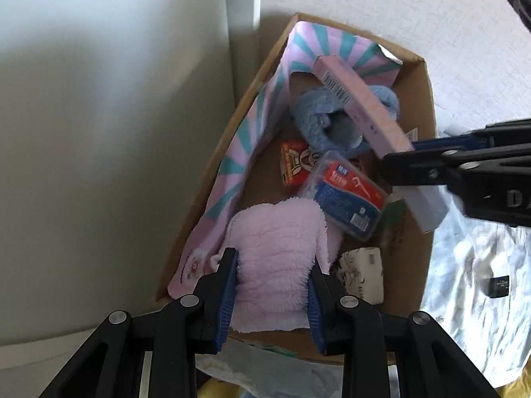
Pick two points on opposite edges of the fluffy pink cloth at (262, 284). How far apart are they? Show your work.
Physical span ≈ 7.4 cm
Endpoints: (244, 333), (297, 197)
Span in the image = √((297 − 244)² + (333 − 197)²) = 146 px
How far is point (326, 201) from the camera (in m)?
0.201
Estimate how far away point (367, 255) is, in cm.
17.7
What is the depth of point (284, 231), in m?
0.114
